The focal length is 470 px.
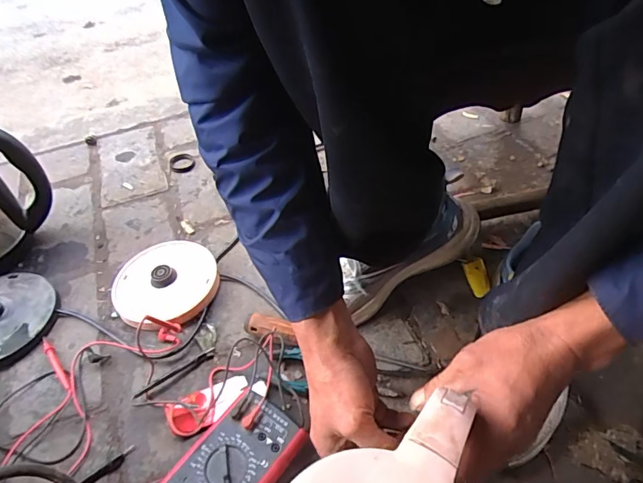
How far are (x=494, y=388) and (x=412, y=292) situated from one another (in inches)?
11.79

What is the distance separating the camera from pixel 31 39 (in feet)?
5.878

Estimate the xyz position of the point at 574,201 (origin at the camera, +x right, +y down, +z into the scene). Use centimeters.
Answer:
(18.2, -2.8, 33.4)

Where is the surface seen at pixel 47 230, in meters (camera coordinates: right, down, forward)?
(-0.456, -0.018, 0.775)

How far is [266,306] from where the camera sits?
25.38 inches

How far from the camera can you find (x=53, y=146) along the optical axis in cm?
94.6

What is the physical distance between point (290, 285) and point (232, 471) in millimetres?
212

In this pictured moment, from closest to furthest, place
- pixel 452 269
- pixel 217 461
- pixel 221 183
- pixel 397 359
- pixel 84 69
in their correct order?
pixel 221 183, pixel 217 461, pixel 397 359, pixel 452 269, pixel 84 69

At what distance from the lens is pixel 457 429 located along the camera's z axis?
0.952ft

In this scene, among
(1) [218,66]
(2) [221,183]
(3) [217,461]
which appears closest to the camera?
(1) [218,66]

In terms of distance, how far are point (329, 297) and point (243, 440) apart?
0.637 ft

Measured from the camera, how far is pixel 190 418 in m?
0.521

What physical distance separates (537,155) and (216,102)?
2.192 feet

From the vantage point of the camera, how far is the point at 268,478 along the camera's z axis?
1.529 ft

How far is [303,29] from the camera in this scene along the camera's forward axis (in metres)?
0.254

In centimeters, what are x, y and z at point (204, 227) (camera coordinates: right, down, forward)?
(-19.1, -2.3, 76.2)

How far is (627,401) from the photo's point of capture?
528mm

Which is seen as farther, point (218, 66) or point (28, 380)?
point (28, 380)

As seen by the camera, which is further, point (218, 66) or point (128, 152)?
point (128, 152)

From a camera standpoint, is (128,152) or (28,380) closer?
(28,380)

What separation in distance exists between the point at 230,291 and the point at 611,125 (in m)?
0.513

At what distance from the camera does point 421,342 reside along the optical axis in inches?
23.16

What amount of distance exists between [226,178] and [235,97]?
0.223 feet
